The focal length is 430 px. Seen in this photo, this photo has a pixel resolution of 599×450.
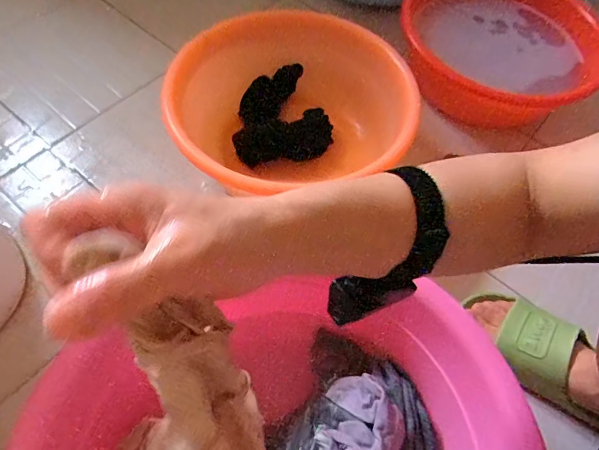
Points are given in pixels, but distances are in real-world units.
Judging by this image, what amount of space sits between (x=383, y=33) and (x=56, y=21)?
707 millimetres

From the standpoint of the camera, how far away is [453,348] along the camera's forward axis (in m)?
0.440

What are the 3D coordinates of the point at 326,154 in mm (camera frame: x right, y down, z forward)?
(47, -124, 763)

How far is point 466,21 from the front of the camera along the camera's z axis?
0.852 m

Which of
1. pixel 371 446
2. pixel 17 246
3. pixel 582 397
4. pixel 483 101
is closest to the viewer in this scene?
pixel 371 446

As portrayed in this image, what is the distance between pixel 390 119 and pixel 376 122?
25mm

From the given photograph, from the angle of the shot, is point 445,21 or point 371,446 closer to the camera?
point 371,446

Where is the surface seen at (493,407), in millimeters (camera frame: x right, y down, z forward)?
(183, 172, 410)

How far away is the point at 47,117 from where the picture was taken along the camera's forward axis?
755 mm

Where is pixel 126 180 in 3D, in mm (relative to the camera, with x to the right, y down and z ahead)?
(-278, -71, 697)

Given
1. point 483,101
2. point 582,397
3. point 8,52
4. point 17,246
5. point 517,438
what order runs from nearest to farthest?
point 517,438 < point 582,397 < point 17,246 < point 483,101 < point 8,52

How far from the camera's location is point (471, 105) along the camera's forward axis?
74.5 centimetres

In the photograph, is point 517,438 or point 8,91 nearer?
point 517,438

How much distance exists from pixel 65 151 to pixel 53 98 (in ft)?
0.395

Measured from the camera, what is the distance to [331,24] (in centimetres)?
71.3

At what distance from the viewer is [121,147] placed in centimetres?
74.2

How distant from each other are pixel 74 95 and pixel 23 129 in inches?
4.16

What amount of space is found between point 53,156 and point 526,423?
76.0cm

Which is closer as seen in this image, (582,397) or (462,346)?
(462,346)

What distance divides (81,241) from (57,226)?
0.011 meters

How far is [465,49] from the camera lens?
3.038ft

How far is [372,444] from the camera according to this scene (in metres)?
0.441

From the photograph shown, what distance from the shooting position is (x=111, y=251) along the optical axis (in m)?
0.187
